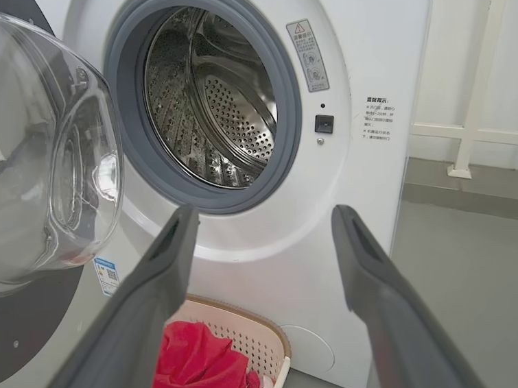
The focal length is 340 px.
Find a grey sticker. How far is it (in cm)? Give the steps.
Position in the image: (301, 34)
Opposite edges: (297, 21), (321, 90)
Size in the image = √((321 − 297)² + (90 − 21)²) = 73 px
Actual size ≈ 8.2 cm
Distance from the camera = focal length × actual size ÷ size in the image = 340 × 8.2 ÷ 73 = 38.2 cm
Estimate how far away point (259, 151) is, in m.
0.904
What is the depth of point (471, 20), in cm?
109.7
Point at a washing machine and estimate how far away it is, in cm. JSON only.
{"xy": [243, 18], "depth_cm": 40.8}
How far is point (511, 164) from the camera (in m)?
1.251
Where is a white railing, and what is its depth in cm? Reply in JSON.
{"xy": [466, 131], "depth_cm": 114.7}
